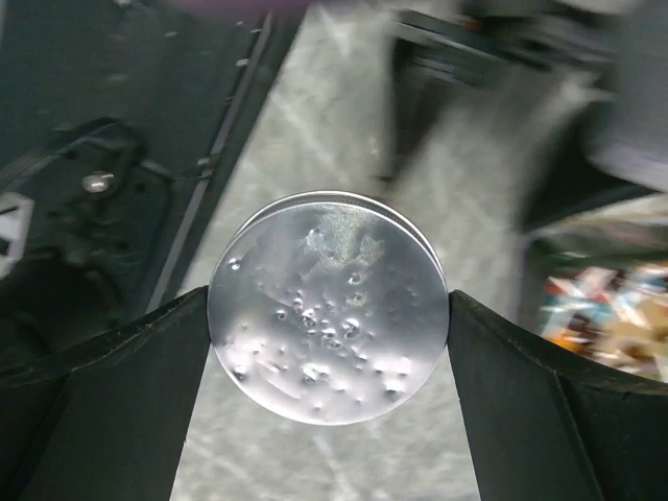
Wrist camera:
**Question:** Find which of the spot at (15, 221) and the spot at (115, 361) lies farther from the camera.
A) the spot at (115, 361)
B) the spot at (15, 221)
**Answer:** B

**Question:** The spot at (132, 162) — depth?
A) 36.0 cm
B) 14.4 cm
C) 56.9 cm
D) 22.8 cm
**Answer:** D

**Question:** How far back from the lens is the spot at (566, 164)?
A) 33.4 cm
B) 21.5 cm
C) 51.7 cm
D) 13.9 cm
**Answer:** B

**Question:** How much distance separates the camera from the spot at (510, 167)?
A) 16.5 cm
B) 33.3 cm
C) 47.3 cm
D) 23.4 cm
**Answer:** D

**Question:** How far off is the spot at (556, 197) from whoever took this picture?
A) 127.8 cm
B) 39.1 cm
C) 70.7 cm
D) 21.6 cm
**Answer:** D

**Question:** Could you estimate how far the spot at (154, 18) is from the camera?
A) 34.0 cm
B) 20.1 cm
**Answer:** B

**Question:** Let me check the distance from the spot at (132, 162) to the spot at (556, 197).
A) 23.3 cm
B) 49.6 cm
**Answer:** A

